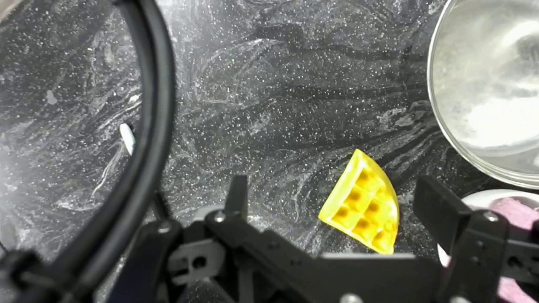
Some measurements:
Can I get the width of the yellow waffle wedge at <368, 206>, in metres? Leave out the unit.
0.070
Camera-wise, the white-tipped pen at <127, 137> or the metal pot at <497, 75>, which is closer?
metal pot
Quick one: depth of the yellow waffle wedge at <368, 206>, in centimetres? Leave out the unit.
30.4
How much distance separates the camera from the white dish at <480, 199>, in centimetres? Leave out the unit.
30.1
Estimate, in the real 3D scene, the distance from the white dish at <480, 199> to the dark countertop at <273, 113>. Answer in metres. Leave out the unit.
0.222
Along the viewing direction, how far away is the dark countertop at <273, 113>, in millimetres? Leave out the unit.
334
